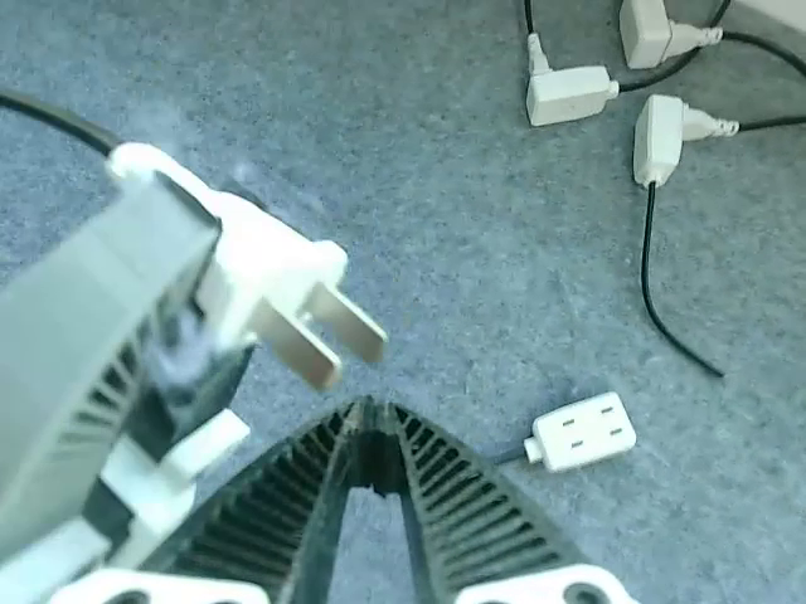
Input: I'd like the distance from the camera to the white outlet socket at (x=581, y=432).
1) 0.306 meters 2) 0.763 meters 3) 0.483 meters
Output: 1
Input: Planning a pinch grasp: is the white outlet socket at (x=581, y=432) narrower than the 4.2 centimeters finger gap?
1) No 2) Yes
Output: 2
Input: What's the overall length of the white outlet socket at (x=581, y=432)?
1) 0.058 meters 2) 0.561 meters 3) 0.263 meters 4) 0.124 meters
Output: 1
